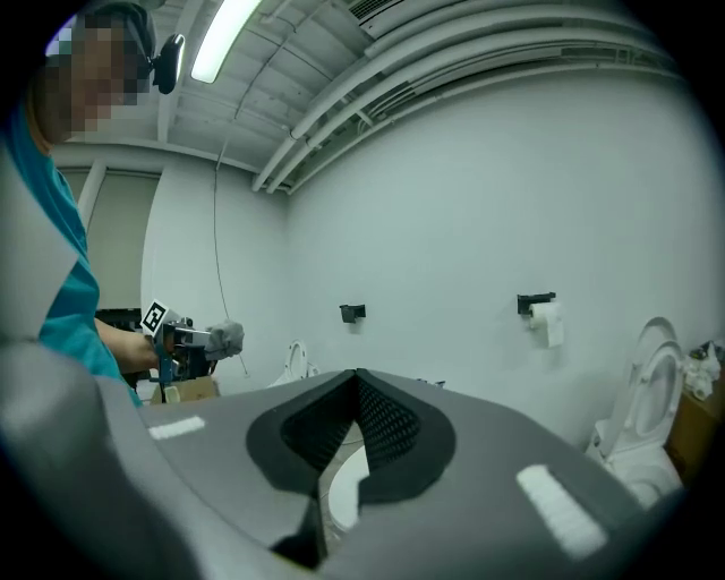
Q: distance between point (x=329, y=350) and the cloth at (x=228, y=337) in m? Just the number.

1.39

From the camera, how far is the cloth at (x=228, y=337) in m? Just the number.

0.25

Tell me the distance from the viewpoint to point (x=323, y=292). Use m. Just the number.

1.56

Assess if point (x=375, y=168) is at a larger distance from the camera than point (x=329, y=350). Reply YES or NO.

NO

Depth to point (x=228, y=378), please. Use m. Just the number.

1.34

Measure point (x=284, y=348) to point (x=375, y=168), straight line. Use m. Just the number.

2.05

